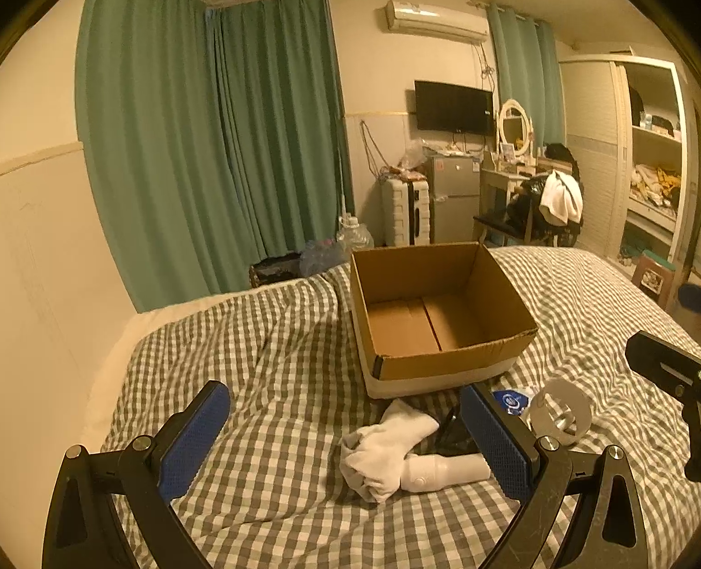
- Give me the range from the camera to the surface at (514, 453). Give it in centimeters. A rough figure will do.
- approximately 6 centimeters
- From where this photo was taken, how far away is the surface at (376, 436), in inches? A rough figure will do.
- approximately 11 inches
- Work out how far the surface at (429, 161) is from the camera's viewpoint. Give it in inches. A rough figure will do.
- approximately 71 inches
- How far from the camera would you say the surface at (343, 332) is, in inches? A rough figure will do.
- approximately 18 inches
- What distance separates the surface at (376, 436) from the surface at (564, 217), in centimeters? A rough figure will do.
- approximately 146 centimeters
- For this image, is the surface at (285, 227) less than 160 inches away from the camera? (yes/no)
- yes
